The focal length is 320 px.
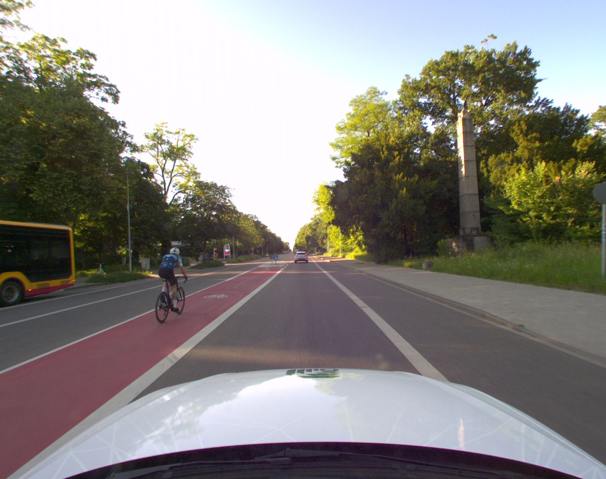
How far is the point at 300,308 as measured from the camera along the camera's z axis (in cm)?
841

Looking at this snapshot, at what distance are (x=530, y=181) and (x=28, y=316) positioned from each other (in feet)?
84.2

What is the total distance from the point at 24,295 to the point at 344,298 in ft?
41.3

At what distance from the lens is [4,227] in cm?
1226

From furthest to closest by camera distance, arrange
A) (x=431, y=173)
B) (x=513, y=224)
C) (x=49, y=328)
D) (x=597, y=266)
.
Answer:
(x=431, y=173) → (x=513, y=224) → (x=597, y=266) → (x=49, y=328)

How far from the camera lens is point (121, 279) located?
2418 cm

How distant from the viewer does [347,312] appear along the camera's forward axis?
7.80m

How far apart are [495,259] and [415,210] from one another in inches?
428

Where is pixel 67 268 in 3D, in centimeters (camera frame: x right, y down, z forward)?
(-1091, 132, 1508)

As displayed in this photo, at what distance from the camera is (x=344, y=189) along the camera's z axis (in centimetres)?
2690

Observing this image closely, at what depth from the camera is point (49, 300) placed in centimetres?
1321

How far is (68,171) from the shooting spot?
719 inches

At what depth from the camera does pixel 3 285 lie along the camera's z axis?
12.1 meters

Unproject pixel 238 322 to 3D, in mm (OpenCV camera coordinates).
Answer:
(-1360, 1757, 6859)

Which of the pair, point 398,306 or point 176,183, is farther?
point 176,183

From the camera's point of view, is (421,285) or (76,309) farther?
(421,285)

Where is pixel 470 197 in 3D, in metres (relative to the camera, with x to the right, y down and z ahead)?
(12.96, -3.20, 24.62)

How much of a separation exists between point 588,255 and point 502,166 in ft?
44.8

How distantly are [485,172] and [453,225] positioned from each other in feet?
22.2

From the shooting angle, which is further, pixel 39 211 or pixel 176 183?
pixel 176 183

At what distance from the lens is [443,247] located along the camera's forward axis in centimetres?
2210

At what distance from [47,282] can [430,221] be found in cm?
2651

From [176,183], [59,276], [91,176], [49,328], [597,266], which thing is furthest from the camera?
[176,183]
